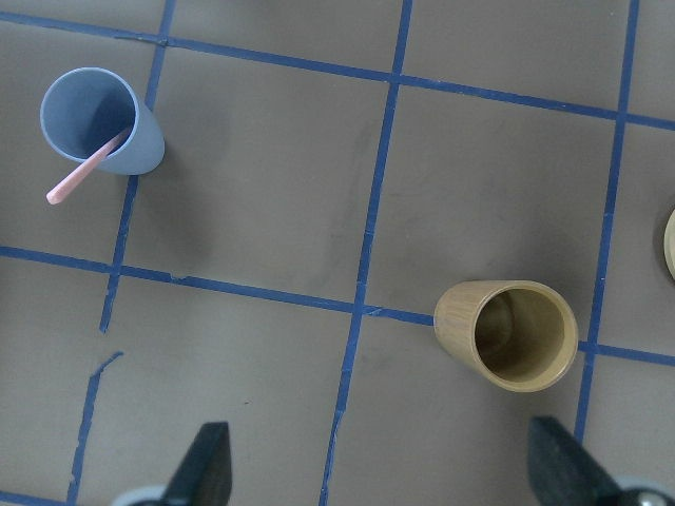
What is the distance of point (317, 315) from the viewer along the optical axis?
0.49 m

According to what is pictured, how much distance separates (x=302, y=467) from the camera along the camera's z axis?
48.1 cm

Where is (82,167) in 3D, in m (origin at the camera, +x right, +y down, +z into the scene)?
(-0.180, -0.060, 0.344)

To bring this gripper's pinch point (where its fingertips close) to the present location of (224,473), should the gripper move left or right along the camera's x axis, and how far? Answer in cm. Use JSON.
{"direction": "left", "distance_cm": 4.4}

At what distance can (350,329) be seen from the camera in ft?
1.60

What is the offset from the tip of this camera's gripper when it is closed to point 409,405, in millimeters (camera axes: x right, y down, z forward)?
(57, 93, 325)

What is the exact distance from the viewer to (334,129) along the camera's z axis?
49.7 centimetres

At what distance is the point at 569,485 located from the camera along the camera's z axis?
120 millimetres

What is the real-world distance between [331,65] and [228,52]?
106 mm

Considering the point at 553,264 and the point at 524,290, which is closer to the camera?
the point at 524,290

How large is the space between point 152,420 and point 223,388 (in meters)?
0.08

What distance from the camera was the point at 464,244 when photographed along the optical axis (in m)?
0.49

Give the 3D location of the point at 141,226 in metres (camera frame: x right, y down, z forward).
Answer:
(-0.198, -0.027, 0.492)

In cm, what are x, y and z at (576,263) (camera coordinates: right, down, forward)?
(23.8, 1.0, 49.3)

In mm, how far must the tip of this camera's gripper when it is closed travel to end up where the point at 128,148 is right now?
331

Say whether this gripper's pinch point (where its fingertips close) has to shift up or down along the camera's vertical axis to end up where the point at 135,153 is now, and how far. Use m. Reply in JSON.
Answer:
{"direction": "up", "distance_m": 0.143}

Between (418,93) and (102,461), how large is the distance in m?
0.48

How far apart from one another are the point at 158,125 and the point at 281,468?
35.5 centimetres

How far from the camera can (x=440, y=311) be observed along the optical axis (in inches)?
18.33

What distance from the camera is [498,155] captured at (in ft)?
1.63

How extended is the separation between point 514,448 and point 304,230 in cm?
30.0

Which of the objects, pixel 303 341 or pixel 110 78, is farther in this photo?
pixel 303 341

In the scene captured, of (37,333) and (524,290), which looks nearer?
(524,290)

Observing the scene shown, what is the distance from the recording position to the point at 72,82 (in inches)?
15.82

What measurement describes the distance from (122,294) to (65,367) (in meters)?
0.09
